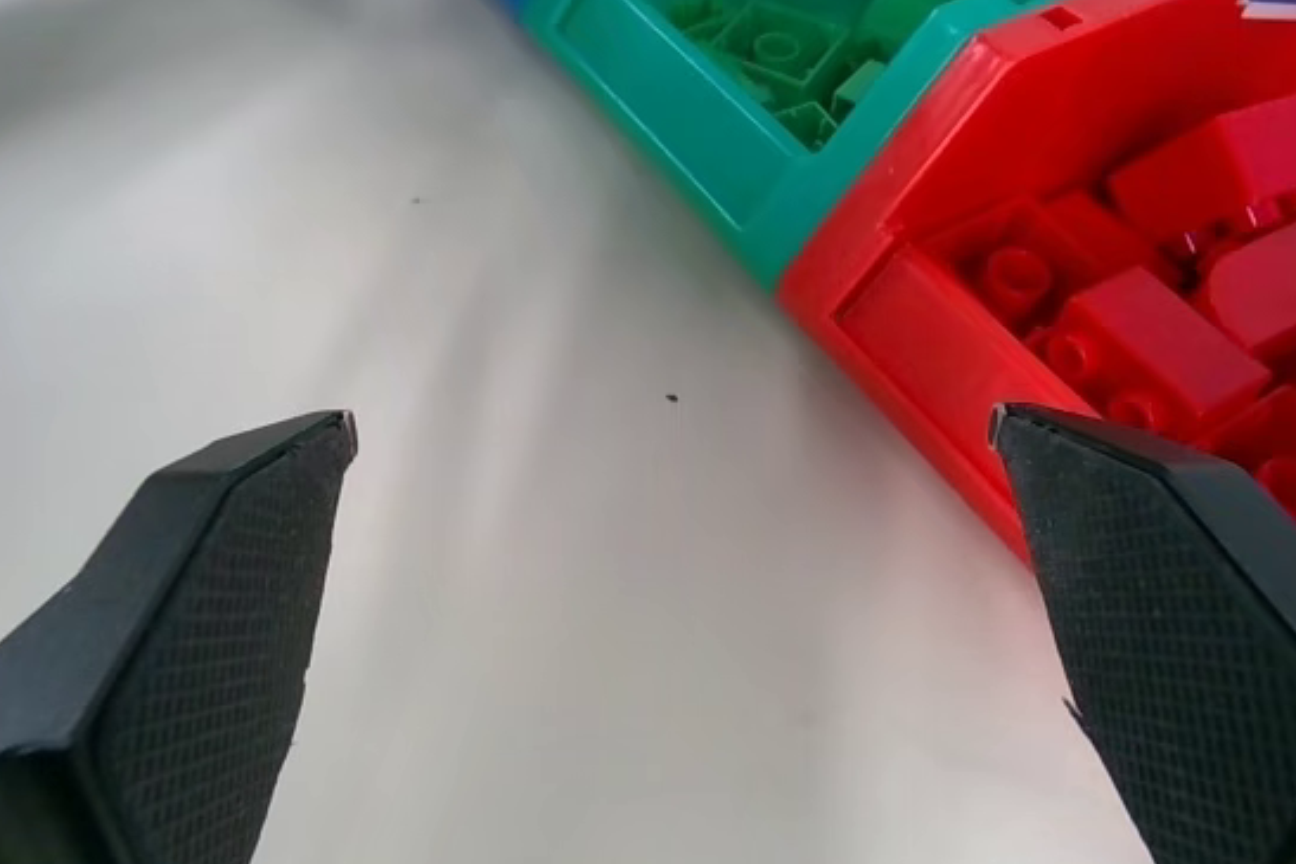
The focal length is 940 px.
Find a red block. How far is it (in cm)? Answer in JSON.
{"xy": [1228, 173], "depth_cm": 20.6}
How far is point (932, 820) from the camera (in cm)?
16.6
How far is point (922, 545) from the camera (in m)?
0.199
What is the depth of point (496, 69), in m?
0.305
